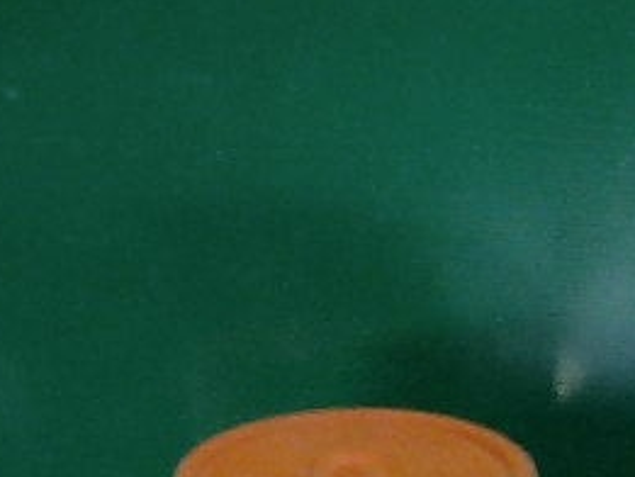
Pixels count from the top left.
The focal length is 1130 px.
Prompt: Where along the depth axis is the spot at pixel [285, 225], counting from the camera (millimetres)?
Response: Approximately 176 mm.

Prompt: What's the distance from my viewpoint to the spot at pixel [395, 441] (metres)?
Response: Approximately 0.158 m.

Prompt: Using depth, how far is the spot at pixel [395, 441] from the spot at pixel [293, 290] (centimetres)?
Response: Approximately 3.2 cm.

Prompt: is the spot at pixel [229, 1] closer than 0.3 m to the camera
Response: Yes.

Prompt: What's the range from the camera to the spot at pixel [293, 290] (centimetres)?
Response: Approximately 17.7 cm.

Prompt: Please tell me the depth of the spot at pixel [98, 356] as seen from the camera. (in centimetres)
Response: Approximately 17.7 cm.

